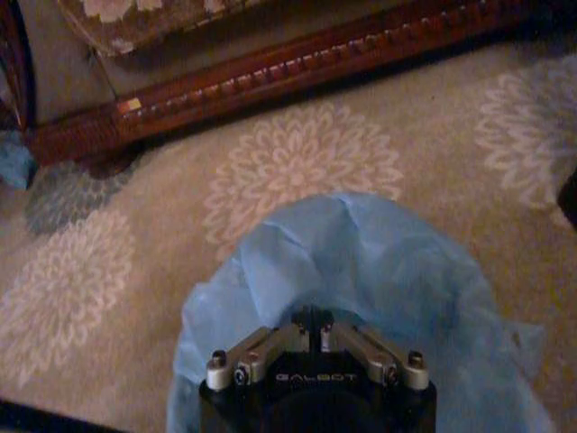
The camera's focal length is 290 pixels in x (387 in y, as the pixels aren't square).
### When you look at this picture and think about how far things are from the camera, which would you say is nearer, the point at (536,379) or the point at (420,105)?
The point at (536,379)

### When you look at this picture and think about how far things are from the camera, which would you say is nearer, the point at (536,183) or the point at (444,84)?
The point at (536,183)

### When you look at this picture and think about how far things are from the camera, which would you say is nearer, the point at (41,106) or the point at (155,336)?
The point at (155,336)

### What's the z-distance of the point at (501,52) from the camera?
29.2 inches

### Estimate the real-world distance between the point at (420,105) and the point at (155,336).
27.4 inches

